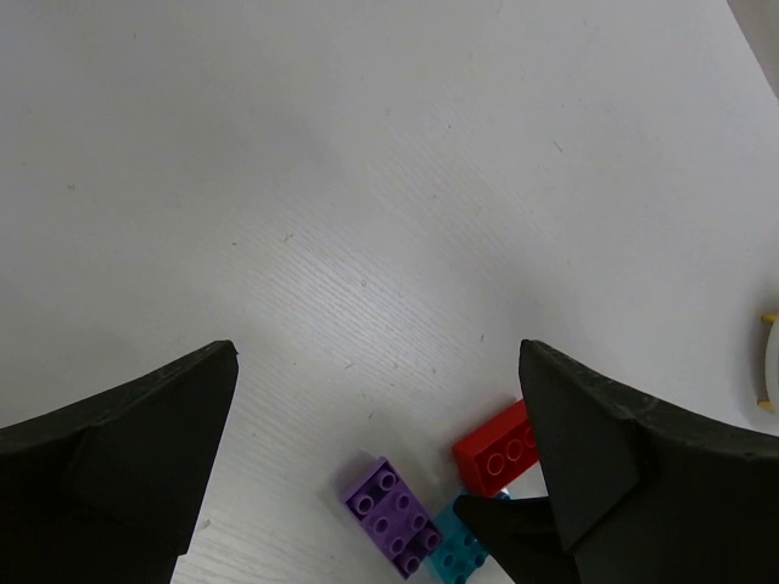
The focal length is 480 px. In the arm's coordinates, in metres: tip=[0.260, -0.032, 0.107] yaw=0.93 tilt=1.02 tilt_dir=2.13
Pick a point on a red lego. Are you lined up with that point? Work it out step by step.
Red lego: pixel (499, 450)
Going straight down, the gripper lands at: (280, 337)
Error right in the picture: about 0.128 m
Error up in the picture: about -0.071 m
Picture right, in the arm's axes = (cos(yaw), sin(yaw)) = (cos(0.93), sin(0.93)) = (0.598, 0.802)
Picture up, in the arm's axes = (-sin(yaw), cos(yaw)) = (-0.802, 0.598)
Move = error right * picture right + error up * picture up = 0.128 * (0.598, 0.802) + (-0.071) * (-0.802, 0.598) = (0.133, 0.060) m
Target = tip + move = (0.260, -0.032) + (0.133, 0.060) = (0.393, 0.028) m
Length of the move = sqrt(0.133^2 + 0.060^2) = 0.146 m
Lined up (within 0.02 m)? 0.146 >= 0.02, so no
